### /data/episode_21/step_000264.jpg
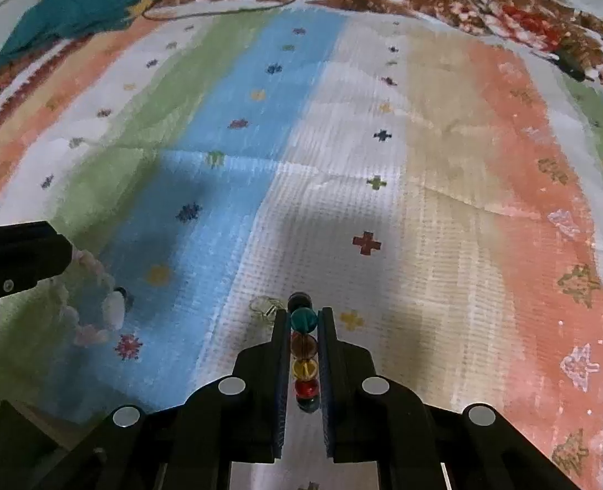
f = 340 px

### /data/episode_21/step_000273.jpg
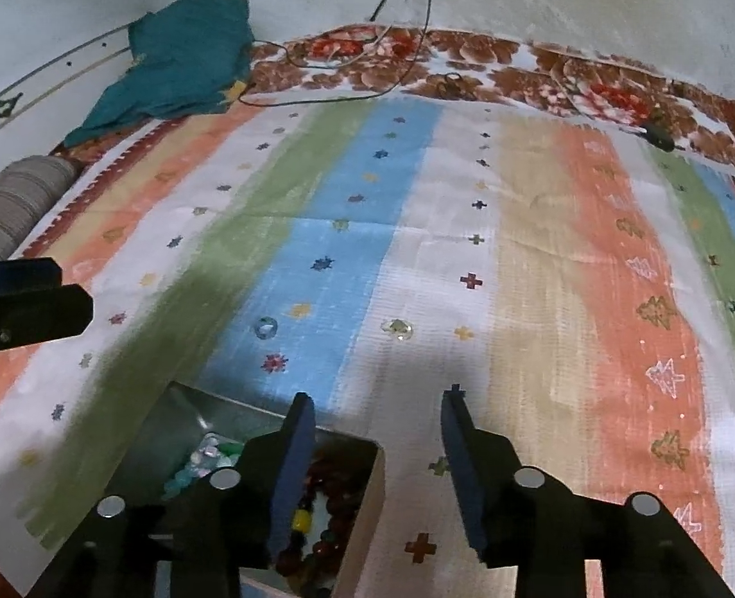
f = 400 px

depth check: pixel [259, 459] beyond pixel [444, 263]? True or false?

False

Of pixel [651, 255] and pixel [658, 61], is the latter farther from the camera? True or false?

True

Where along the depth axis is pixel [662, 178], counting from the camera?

Roughly 0.477 m

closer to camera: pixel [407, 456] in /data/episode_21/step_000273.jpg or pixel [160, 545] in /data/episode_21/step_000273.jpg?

Pixel [160, 545] in /data/episode_21/step_000273.jpg

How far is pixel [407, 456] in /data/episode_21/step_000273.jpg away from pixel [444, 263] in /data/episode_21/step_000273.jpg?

Roughly 0.187 m

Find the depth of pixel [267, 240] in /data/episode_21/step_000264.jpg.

Roughly 0.248 m

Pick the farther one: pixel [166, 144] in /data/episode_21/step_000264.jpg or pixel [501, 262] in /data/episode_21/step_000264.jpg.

Pixel [166, 144] in /data/episode_21/step_000264.jpg

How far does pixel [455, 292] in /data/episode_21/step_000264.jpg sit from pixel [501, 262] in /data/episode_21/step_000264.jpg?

Roughly 0.051 m

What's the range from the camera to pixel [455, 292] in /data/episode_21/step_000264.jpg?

Roughly 0.219 m

